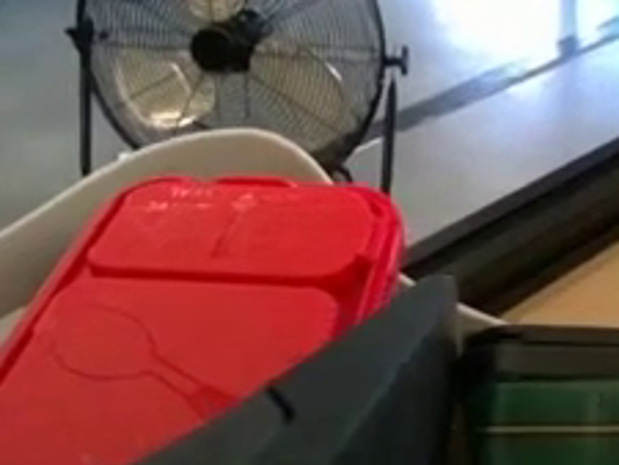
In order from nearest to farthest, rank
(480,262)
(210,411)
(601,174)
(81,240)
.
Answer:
(210,411)
(81,240)
(480,262)
(601,174)

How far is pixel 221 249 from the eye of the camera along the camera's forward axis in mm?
138

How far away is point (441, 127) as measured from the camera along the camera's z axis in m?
1.865

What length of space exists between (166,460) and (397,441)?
0.021m

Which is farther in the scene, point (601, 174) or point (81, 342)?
point (601, 174)

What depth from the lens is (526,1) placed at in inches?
91.97

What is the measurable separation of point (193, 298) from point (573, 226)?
5.56 inches

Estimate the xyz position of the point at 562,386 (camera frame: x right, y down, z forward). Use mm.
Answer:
(27, 17, 93)

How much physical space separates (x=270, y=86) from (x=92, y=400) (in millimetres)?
1476

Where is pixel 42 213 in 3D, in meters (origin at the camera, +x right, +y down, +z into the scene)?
(-0.039, -0.003, 0.150)

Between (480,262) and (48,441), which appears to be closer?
(48,441)

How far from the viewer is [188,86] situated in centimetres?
161.7

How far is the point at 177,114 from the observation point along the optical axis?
1639 mm

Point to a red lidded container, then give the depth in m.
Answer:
(180, 306), 0.129 m

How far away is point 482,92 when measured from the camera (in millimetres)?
1960

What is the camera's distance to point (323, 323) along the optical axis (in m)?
0.122

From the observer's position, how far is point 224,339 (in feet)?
0.403

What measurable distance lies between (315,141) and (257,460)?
1.510 meters
